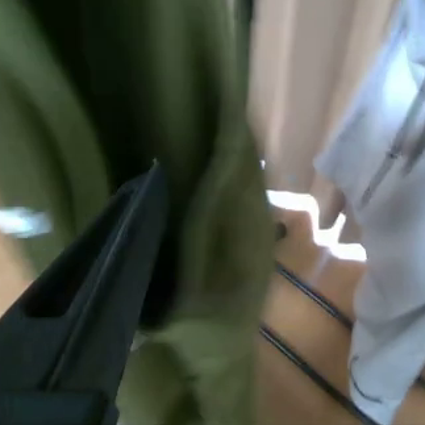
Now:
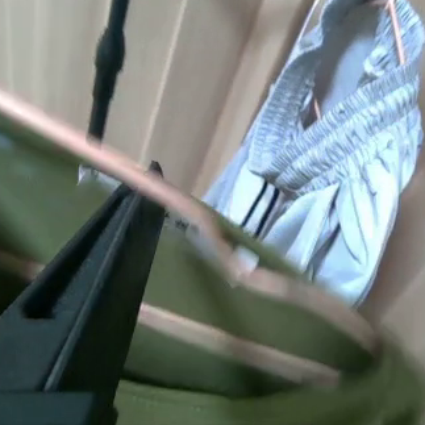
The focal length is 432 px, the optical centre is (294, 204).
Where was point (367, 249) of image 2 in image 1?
out of view
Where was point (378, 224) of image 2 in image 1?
out of view
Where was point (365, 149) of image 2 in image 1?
out of view
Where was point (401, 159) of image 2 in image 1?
out of view
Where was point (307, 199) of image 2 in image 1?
out of view
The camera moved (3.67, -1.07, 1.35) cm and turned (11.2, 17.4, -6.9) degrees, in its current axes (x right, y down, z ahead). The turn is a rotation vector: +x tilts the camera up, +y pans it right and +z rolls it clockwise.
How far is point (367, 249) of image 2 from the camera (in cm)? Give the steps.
In image 1: out of view, so can't triangulate
Estimated depth ≈ 25.7 cm
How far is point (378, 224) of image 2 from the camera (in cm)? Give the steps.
In image 1: out of view, so can't triangulate
Estimated depth ≈ 25.4 cm
